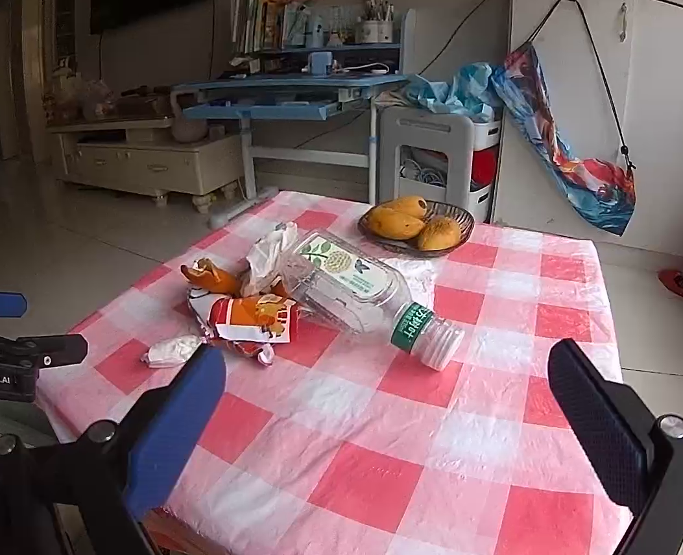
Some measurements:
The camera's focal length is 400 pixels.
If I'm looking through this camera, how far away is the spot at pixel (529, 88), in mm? about 1010mm
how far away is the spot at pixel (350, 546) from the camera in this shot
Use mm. about 189mm
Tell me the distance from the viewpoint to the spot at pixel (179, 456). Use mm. about 83mm
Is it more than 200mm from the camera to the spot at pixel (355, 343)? yes
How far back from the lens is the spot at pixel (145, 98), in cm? about 164.4cm
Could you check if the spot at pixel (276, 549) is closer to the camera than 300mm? yes
